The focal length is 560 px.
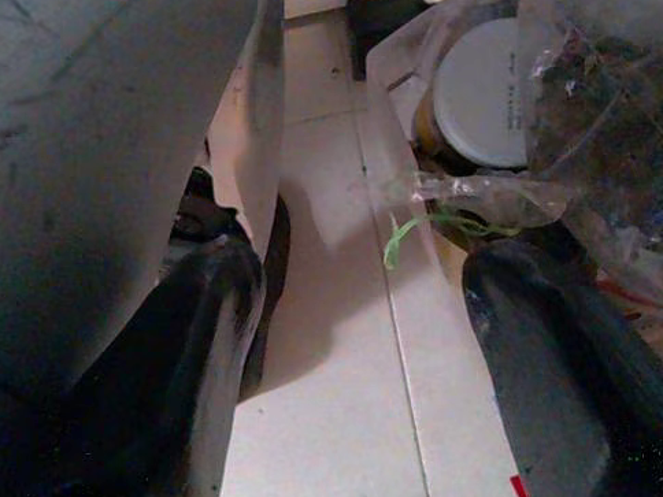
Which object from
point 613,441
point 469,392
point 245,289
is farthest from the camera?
point 469,392

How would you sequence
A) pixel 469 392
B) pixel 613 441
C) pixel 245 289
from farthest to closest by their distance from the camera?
1. pixel 469 392
2. pixel 245 289
3. pixel 613 441

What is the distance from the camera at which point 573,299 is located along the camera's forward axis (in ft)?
0.24

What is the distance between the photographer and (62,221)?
7.5 cm

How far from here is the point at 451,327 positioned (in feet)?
1.82

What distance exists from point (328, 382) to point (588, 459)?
0.51 metres

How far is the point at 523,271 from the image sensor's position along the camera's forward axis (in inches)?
3.32

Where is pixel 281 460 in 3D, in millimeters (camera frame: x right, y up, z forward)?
(-49, -207, 554)

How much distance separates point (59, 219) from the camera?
0.07 metres

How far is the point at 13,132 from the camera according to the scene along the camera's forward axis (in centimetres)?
6.9

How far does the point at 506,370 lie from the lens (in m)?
0.09

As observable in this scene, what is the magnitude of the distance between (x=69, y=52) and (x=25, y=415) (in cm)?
5.0

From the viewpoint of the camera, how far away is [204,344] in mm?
70

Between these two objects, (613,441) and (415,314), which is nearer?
(613,441)

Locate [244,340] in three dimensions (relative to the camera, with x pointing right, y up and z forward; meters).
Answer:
(-0.015, -0.015, 0.093)

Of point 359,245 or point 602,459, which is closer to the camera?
point 602,459

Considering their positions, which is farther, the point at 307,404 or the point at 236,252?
the point at 307,404

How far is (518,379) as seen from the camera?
8.3cm

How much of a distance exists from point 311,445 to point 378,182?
0.885 ft

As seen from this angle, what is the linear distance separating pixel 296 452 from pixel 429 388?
0.14 metres

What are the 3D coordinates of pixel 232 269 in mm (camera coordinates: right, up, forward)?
(-16, -3, 89)
